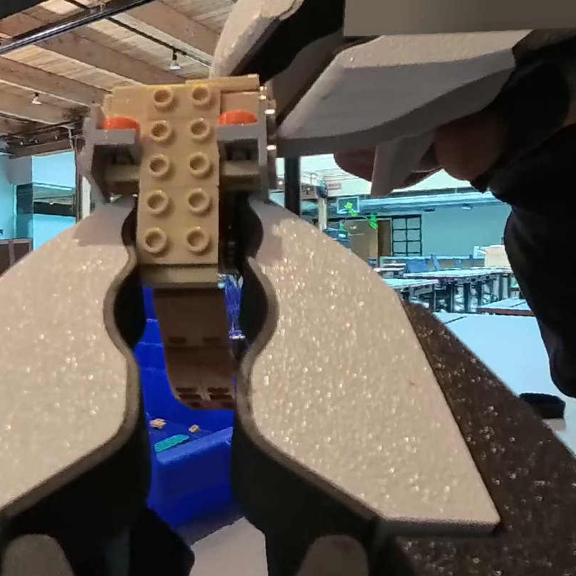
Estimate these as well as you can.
[request] I need to know which is nearer the camera, the point at (299, 135) or the point at (29, 452). Return JSON.
[reply] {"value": "point at (29, 452)"}
[request] I need to know which is nearer the camera, the point at (176, 501) or the point at (205, 85). Return JSON.
[reply] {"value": "point at (205, 85)"}
[request] The point at (205, 85) from the point at (299, 135), distance? I need it in centimetres. Return JSON.
[reply] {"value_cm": 2.3}
